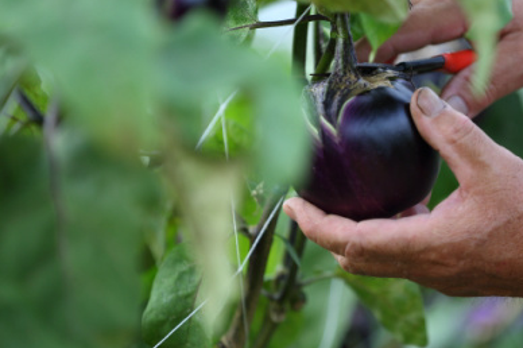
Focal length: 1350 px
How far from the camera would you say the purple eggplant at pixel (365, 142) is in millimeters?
about 821 mm
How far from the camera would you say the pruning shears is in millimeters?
about 993 mm
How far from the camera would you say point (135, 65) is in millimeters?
about 558 mm
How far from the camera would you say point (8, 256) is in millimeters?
about 611 mm
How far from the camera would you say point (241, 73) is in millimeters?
about 575 mm
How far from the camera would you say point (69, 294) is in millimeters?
about 609 mm
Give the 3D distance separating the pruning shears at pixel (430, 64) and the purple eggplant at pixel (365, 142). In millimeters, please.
about 187 mm
